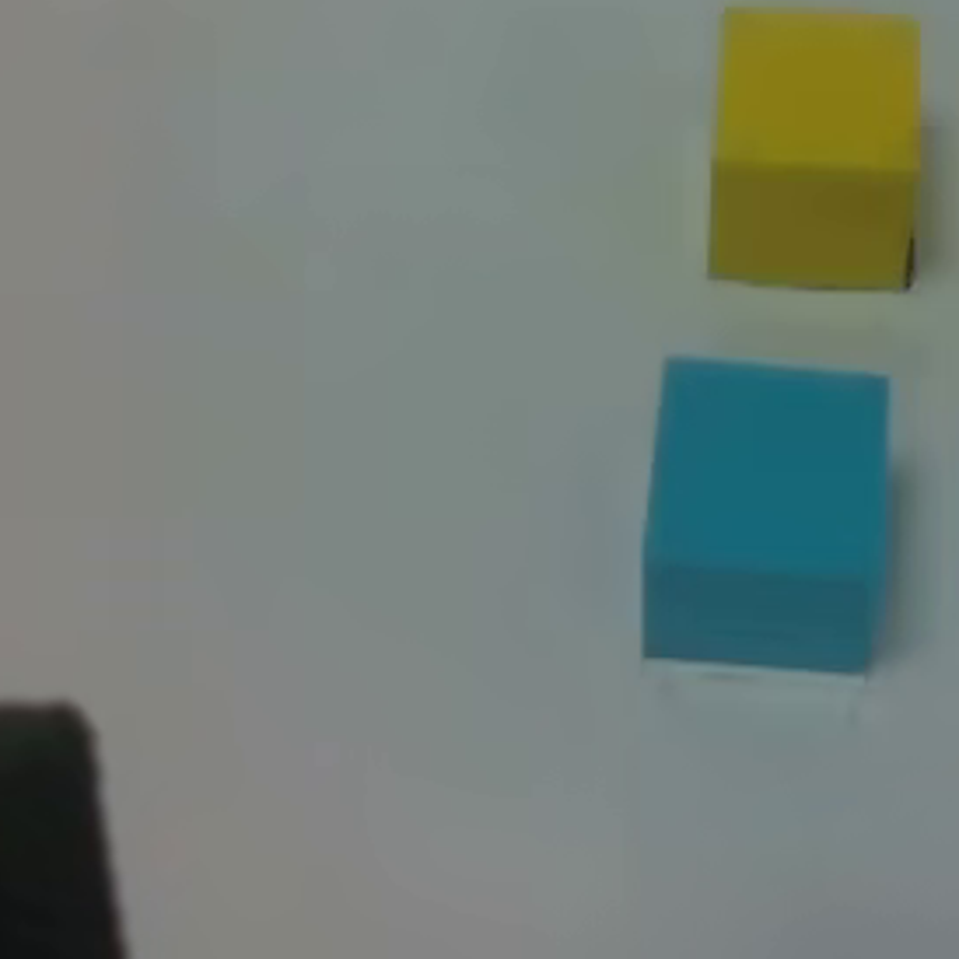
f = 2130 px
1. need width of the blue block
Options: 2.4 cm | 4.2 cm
4.2 cm
